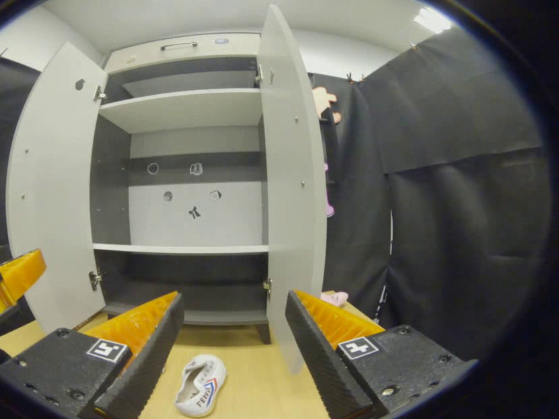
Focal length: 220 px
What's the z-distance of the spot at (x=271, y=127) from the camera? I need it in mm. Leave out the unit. 421
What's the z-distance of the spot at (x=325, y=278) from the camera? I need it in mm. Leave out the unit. 1058
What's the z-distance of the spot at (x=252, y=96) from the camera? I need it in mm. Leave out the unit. 530
